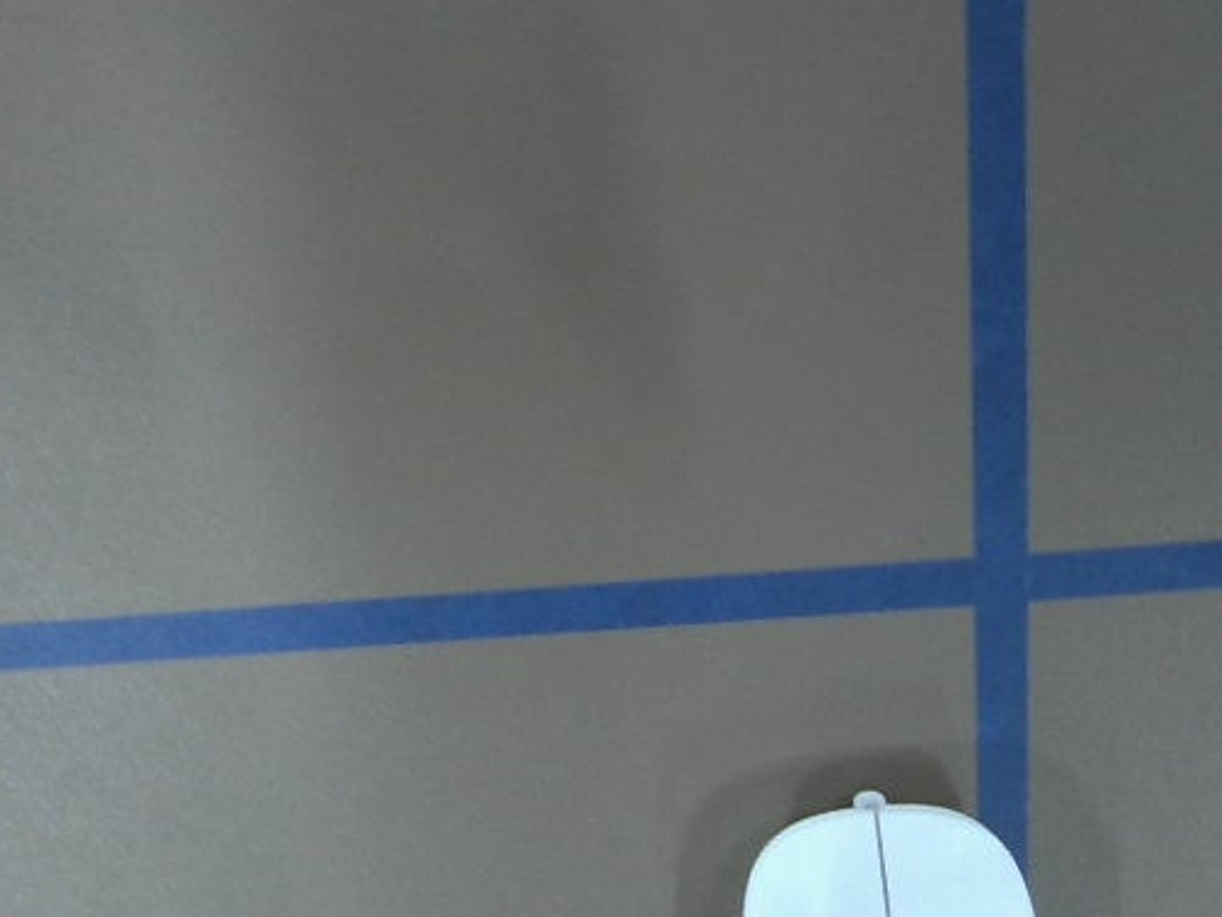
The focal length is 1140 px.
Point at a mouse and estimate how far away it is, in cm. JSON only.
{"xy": [879, 856], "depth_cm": 21.7}
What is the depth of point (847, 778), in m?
0.228
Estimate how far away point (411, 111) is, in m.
0.197
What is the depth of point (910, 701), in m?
0.224
